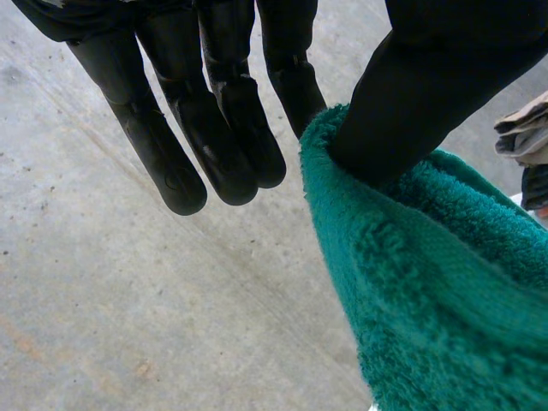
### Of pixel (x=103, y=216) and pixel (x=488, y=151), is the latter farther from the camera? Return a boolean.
True

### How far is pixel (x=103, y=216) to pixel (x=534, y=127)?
~32.9 inches.

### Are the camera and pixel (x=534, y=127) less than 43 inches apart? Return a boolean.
True

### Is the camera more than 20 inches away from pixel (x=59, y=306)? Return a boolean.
True

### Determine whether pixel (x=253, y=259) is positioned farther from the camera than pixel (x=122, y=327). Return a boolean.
True

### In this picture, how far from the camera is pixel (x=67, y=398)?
~22.8 inches.

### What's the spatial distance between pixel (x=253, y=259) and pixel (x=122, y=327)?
~11.3 inches.

